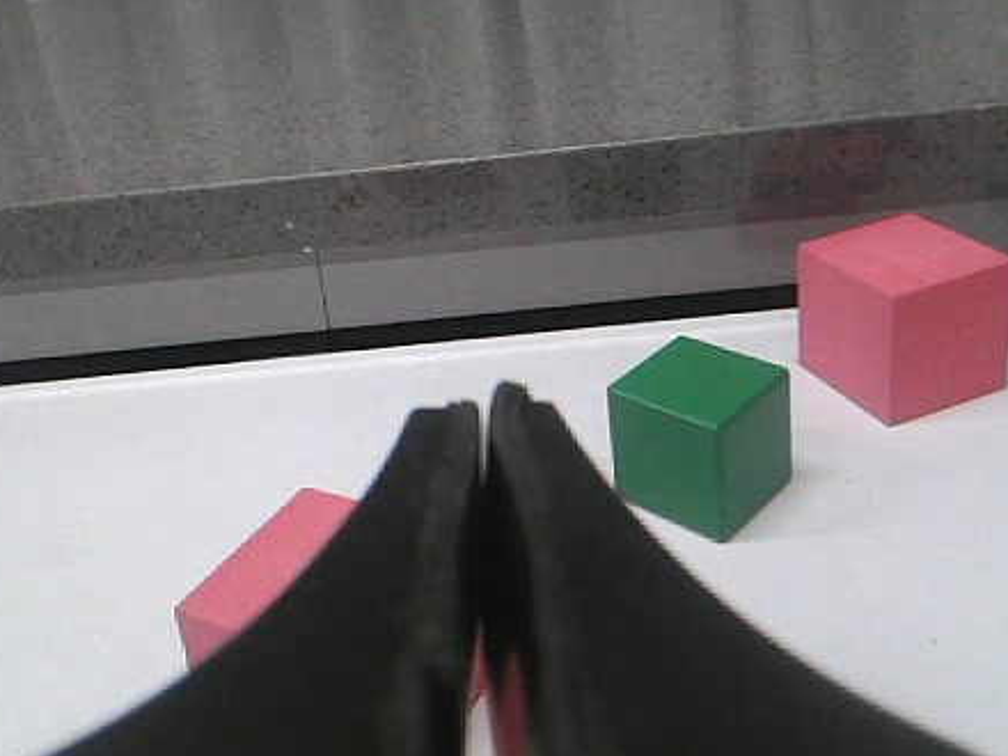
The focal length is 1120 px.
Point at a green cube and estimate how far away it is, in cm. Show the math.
Position in the image: (699, 411)
Opposite edges: (610, 407), (791, 467)
Size in the image = sqrt((791 - 610)**2 + (467 - 407)**2) = 191 px
Real size ~ 7.2 cm
Depth = focal length * real size / size in the image = 1120 * 7.2 / 191 = 42.2 cm
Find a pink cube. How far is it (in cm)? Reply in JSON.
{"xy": [903, 296], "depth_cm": 43.8}
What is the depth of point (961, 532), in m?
0.396
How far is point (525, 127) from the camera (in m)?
0.565
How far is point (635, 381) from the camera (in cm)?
41.9
